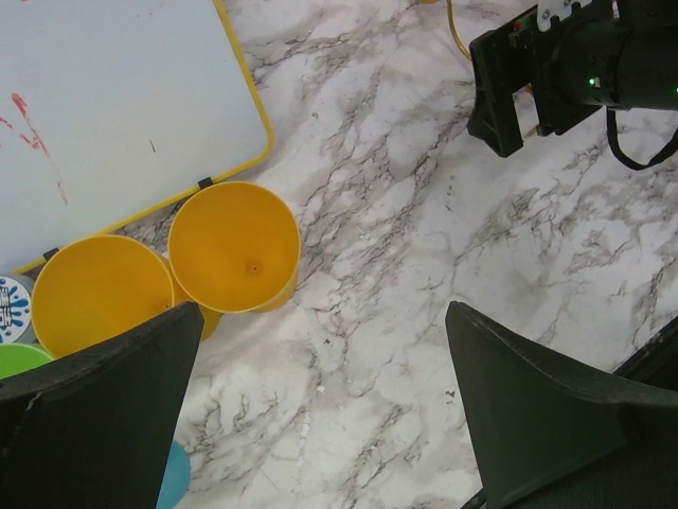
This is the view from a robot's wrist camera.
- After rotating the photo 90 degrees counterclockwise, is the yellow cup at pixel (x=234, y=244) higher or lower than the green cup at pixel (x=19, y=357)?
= higher
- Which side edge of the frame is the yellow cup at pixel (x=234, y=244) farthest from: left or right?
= right
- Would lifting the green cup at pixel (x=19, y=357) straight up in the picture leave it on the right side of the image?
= no
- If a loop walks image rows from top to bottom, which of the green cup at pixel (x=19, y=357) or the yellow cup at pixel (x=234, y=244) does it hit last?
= the green cup
